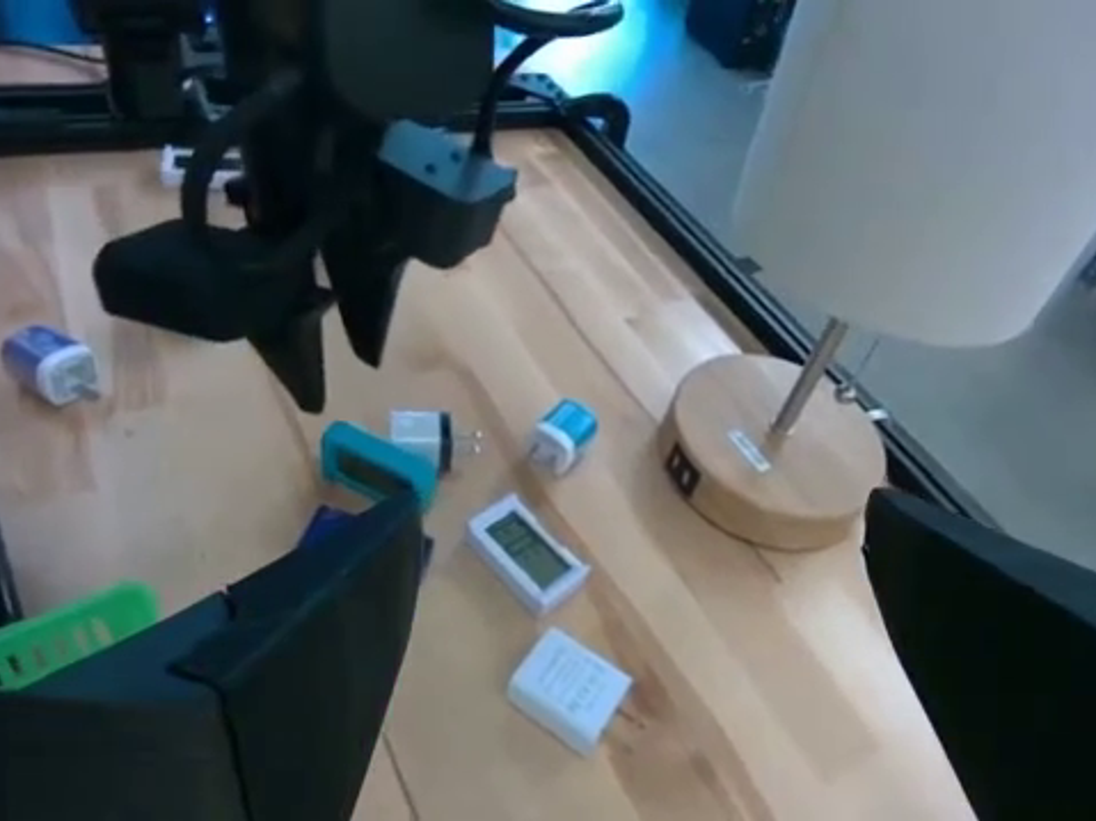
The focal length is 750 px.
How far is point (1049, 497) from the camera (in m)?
1.93
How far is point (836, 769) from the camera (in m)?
0.36
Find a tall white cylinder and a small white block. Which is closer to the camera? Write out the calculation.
Tall white cylinder: at (969, 117), depth ≈ 26.0 cm
Small white block: at (566, 687), depth ≈ 33.5 cm
Comparison: 26.0 < 33.5
Answer: tall white cylinder
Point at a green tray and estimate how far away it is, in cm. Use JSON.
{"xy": [33, 648], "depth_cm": 27.5}
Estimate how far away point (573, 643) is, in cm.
35.1
